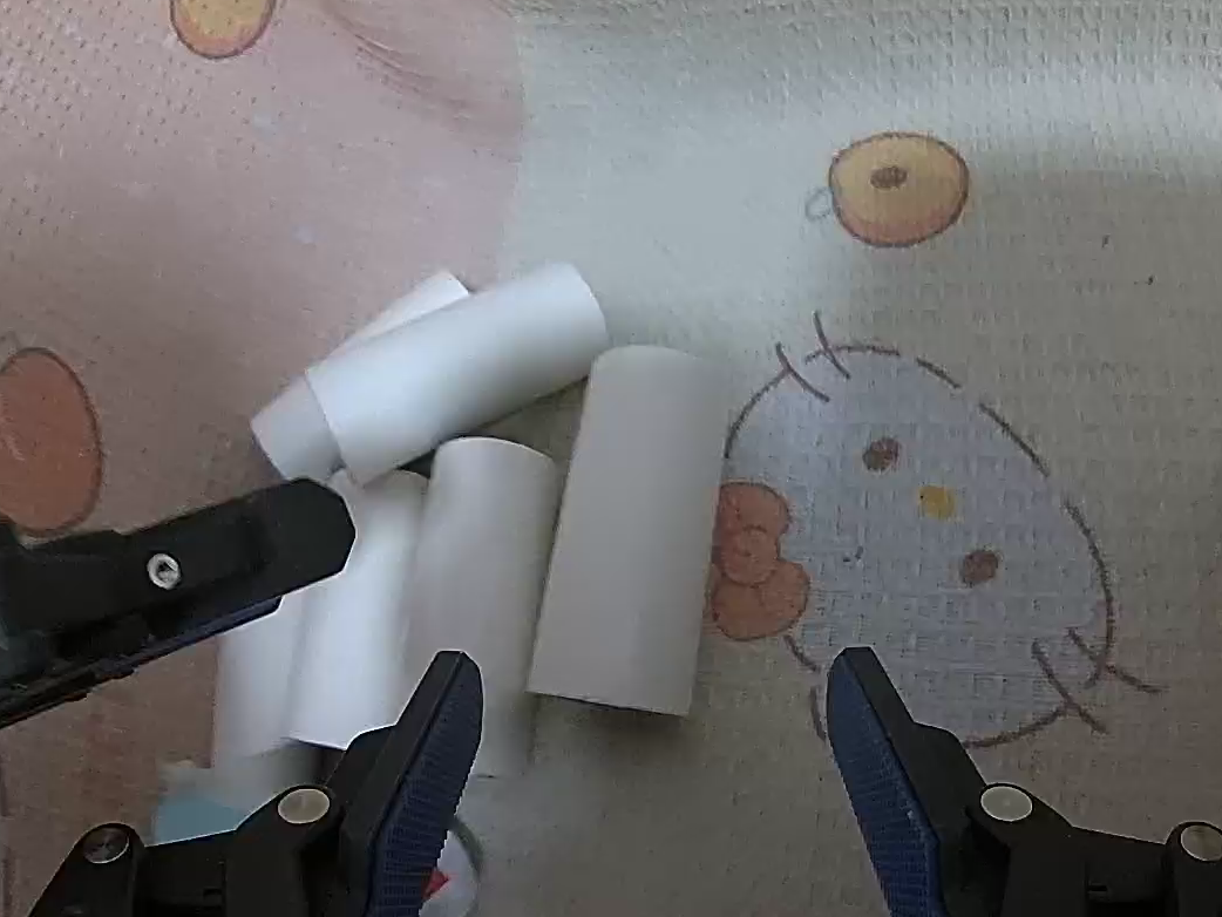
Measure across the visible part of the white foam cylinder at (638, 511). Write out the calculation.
Real size ≈ 11.3 cm
Endpoints: (607, 703), (666, 348)
Size in the image = √((666 − 607)² + (703 − 348)²) = 360 px
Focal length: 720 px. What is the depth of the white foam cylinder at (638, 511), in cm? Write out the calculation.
Depth = focal length × real size / size in the image = 720 × 11.3 / 360 = 22.6 cm
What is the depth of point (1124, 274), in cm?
19.4
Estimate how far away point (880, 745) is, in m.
0.093
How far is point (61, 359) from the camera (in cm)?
21.7
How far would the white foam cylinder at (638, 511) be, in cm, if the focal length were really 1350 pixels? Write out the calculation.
Depth = focal length × real size / size in the image = 1350 × 11.3 / 360 = 42.4 cm
